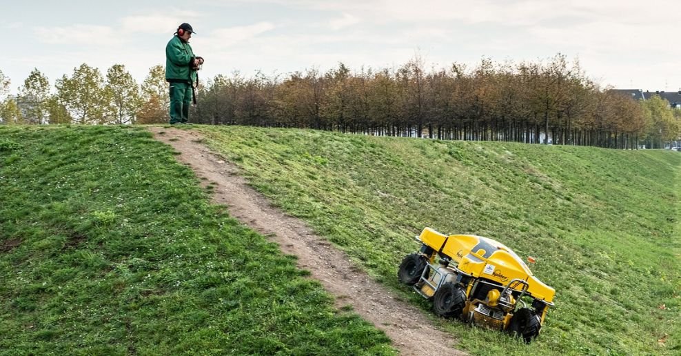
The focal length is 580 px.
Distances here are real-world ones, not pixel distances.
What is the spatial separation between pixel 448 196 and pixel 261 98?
41.1m

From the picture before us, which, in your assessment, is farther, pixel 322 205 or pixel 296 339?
pixel 322 205

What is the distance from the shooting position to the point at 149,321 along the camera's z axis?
995cm

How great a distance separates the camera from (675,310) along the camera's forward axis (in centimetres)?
1705

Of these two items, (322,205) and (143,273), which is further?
(322,205)

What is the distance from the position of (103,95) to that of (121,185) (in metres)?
43.4

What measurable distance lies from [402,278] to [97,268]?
622 centimetres

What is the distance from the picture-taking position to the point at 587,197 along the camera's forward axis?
32281mm

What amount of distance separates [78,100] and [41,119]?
454 centimetres

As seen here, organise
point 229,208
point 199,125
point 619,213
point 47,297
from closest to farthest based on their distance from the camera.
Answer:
point 47,297, point 229,208, point 199,125, point 619,213

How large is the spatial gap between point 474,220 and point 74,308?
14406 mm

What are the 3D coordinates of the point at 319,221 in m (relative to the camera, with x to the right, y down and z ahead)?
(-0.52, 1.07, 14.41)

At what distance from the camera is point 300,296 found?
1041 centimetres

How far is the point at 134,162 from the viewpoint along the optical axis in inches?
641

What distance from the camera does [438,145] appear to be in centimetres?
3069

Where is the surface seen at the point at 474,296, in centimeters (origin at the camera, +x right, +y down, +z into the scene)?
(247, 218, 1066)

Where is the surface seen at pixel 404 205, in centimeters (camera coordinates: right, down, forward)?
(221, 97, 2003)

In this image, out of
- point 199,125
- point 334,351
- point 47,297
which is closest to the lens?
point 334,351

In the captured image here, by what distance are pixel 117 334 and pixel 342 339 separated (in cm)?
381

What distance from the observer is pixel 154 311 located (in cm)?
1015

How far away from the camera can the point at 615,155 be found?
58.1 meters

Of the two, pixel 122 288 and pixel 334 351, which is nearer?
pixel 334 351

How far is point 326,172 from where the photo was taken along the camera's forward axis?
20.5m
